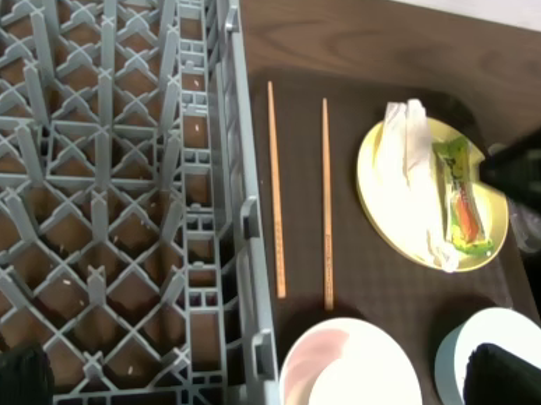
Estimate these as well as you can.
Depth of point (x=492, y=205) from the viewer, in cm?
It's roughly 51.7 cm from the lens.
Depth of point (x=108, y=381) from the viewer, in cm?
It's roughly 32.5 cm from the lens.
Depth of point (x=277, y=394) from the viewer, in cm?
It's roughly 27.9 cm from the lens.
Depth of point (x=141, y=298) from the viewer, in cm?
It's roughly 36.4 cm from the lens.
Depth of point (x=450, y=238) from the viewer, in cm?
It's roughly 48.8 cm from the lens.
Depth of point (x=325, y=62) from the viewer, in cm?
It's roughly 55.3 cm from the lens.
